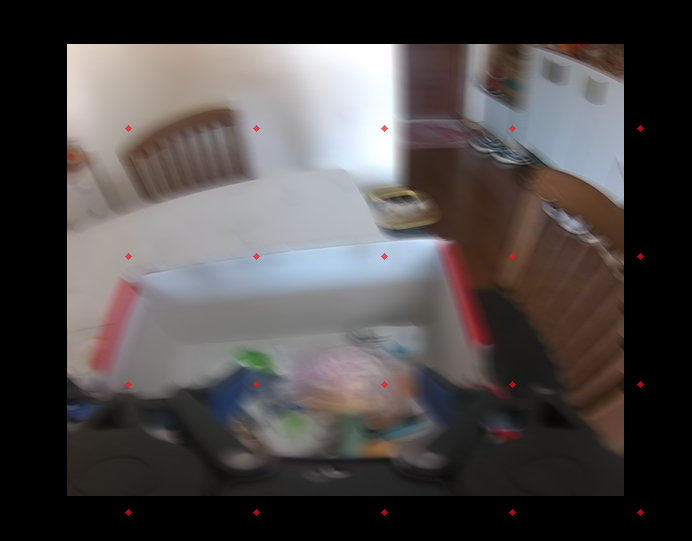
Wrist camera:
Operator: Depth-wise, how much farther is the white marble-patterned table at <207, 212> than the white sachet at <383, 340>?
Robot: About 21.3 cm
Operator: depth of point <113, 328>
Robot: About 20.0 cm
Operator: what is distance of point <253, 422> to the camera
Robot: About 19.9 cm
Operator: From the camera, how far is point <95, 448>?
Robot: About 4.0 cm
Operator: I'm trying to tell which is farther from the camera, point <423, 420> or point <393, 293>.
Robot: Point <393, 293>
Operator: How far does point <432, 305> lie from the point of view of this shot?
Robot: About 28.2 cm
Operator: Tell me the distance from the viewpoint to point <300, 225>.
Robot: About 43.1 cm
